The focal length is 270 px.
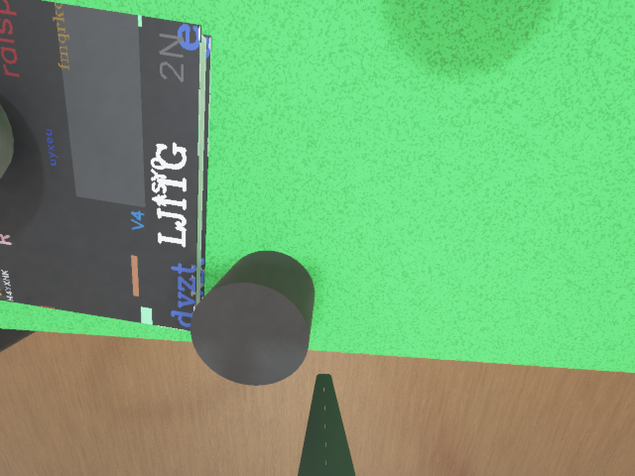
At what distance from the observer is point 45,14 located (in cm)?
10.8

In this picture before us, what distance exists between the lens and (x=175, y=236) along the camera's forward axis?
0.13 meters

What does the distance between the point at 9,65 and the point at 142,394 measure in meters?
1.44

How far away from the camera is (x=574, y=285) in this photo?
139mm

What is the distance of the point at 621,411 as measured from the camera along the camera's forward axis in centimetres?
105.4

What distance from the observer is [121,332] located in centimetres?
16.3

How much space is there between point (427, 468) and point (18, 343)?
1.85 meters

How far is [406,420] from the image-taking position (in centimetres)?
112.6

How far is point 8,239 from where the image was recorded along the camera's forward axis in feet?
0.45

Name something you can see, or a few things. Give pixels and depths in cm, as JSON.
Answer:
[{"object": "cylinder", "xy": [256, 319], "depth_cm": 11.0}]

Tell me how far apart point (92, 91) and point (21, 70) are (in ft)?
0.10

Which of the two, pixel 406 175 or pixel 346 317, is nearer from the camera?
pixel 406 175

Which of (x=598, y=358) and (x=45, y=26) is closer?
(x=45, y=26)

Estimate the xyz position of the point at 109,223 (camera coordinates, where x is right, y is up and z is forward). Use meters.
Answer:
(-0.103, 0.007, 0.132)

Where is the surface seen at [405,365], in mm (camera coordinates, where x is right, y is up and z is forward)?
(345, -501, 1047)

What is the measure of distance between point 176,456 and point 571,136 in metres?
1.76

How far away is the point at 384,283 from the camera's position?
14.5 centimetres
